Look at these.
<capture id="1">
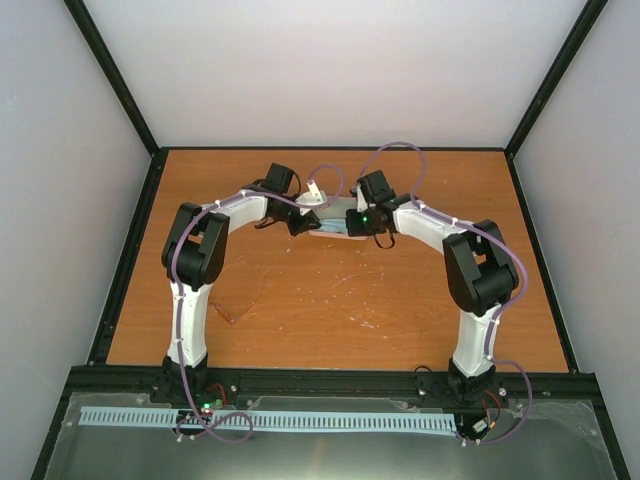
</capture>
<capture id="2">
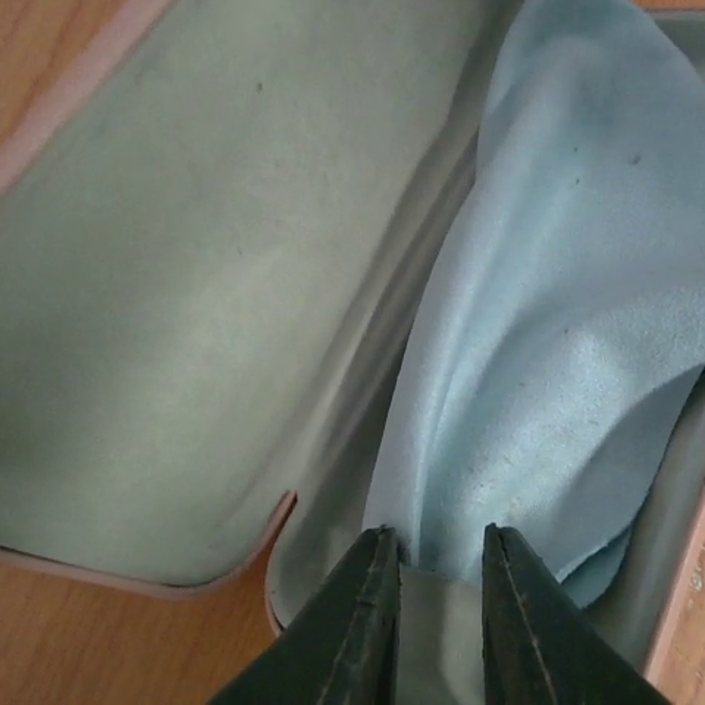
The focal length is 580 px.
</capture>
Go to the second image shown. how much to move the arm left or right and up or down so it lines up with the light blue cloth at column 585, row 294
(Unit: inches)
right by 1.1 in; up by 1.4 in
